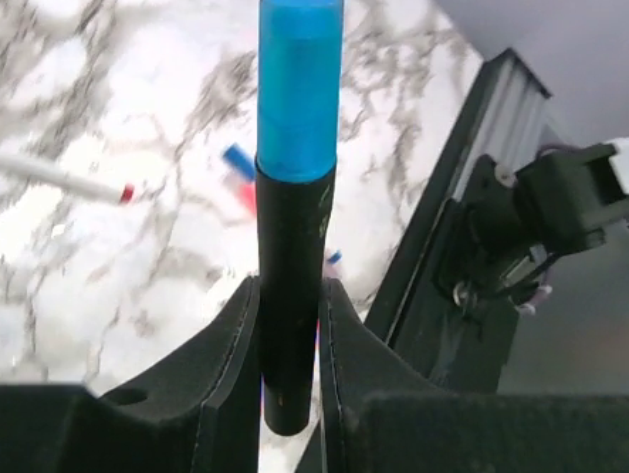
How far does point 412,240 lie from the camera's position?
0.52 metres

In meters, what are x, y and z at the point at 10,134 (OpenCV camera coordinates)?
(-0.184, -0.062, 0.334)

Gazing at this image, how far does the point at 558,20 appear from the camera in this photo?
68.8 cm

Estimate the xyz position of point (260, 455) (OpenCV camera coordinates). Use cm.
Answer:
(-3.5, 14.3, 36.8)

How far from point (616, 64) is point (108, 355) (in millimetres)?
694

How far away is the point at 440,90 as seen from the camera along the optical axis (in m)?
0.62

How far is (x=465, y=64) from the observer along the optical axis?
67.6 centimetres

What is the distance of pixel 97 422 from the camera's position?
0.136ft

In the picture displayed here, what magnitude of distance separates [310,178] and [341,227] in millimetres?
371

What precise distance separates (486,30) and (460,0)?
0.176 ft

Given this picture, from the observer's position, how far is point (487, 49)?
0.75 meters

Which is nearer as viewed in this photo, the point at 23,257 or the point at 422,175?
the point at 23,257

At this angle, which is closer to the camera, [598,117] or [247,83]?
[247,83]

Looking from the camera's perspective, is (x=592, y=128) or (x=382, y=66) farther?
(x=592, y=128)

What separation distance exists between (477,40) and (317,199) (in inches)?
28.69

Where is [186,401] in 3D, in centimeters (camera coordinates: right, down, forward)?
(-1.6, 2.1, 7.1)

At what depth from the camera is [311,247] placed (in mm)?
113

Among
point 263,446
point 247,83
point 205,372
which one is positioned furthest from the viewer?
point 247,83

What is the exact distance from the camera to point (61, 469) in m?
0.04

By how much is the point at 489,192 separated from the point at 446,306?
15.7 centimetres

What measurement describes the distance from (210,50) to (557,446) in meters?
0.46

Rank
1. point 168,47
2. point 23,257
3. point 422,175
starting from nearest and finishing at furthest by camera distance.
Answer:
1. point 23,257
2. point 168,47
3. point 422,175

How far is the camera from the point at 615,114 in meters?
0.75
